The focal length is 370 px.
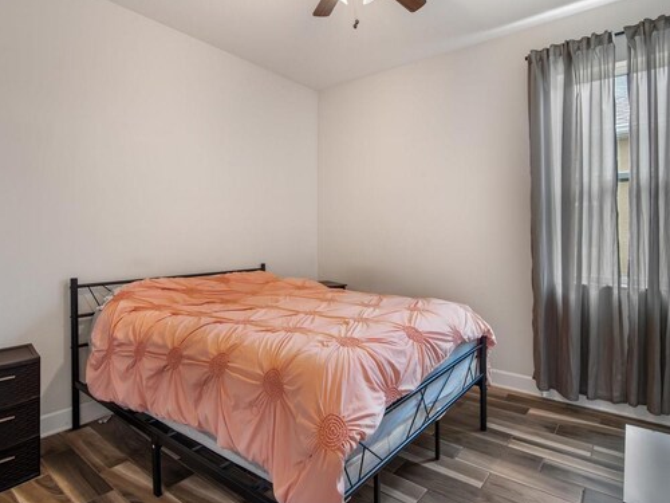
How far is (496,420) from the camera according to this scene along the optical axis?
246 cm

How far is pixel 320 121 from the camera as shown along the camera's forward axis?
421cm

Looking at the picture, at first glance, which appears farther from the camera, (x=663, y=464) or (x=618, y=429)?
(x=618, y=429)

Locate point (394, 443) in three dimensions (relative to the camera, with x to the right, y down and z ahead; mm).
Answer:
(260, 811, 1603)

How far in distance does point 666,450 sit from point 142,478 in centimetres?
228

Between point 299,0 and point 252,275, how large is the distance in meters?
2.08

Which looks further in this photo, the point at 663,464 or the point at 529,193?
the point at 529,193

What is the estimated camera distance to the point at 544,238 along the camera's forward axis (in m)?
2.59

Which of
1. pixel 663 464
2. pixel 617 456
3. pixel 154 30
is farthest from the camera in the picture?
pixel 154 30

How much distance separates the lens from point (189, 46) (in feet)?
10.1

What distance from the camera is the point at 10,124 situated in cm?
228

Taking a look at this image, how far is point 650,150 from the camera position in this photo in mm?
2160

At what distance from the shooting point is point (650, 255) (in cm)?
219

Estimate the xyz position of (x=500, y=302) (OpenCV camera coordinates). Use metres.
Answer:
(1.36, 0.41, 2.97)

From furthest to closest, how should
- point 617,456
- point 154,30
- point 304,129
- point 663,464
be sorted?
1. point 304,129
2. point 154,30
3. point 617,456
4. point 663,464

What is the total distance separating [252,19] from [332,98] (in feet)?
4.63

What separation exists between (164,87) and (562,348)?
3.53 metres

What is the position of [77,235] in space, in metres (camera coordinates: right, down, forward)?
(-1.67, -0.11, 2.55)

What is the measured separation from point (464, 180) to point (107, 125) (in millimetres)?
2727

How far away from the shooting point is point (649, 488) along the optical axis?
108 centimetres

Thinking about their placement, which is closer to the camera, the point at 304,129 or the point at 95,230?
the point at 95,230

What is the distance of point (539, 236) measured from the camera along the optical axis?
8.49 ft

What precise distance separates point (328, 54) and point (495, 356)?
9.83 feet
